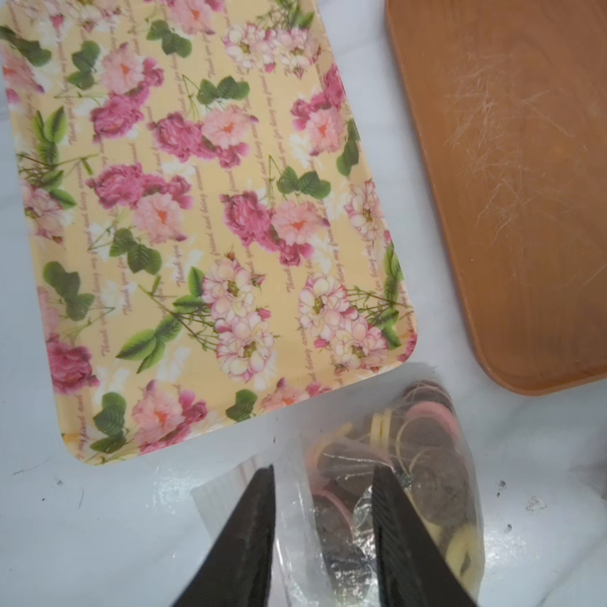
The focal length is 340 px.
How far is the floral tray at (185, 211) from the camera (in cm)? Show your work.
Actual span ≈ 21.3 cm
Edges: (29, 236), (373, 180)
Span in the image = sqrt((373 - 29)^2 + (236 - 180)^2) = 349 px
Depth = focal length * actual span / span in the image = 340 * 21.3 / 349 = 20.8 cm
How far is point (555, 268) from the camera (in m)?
0.24
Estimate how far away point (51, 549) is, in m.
0.19
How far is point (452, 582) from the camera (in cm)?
6.0
